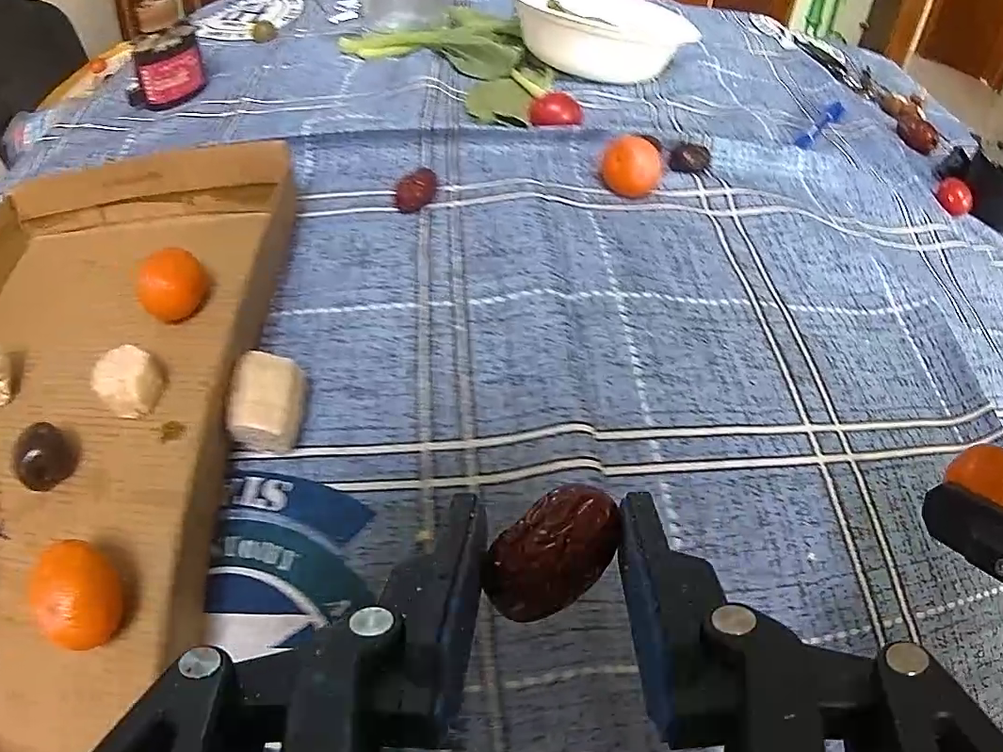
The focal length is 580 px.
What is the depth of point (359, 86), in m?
0.376
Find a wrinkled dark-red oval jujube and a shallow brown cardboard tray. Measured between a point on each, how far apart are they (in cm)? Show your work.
Wrinkled dark-red oval jujube: pixel (553, 553), depth: about 10.7 cm
Shallow brown cardboard tray: pixel (85, 200), depth: about 24.2 cm
Offset in the image plane: about 29.6 cm
Depth offset = 24.2 - 10.7 = 13.5 cm
Straight-line distance = sqrt(offset in the image plane^2 + depth offset^2) = sqrt(29.6^2 + 13.5^2) = 32.5 cm
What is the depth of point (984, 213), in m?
0.356
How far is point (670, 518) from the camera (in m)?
0.193
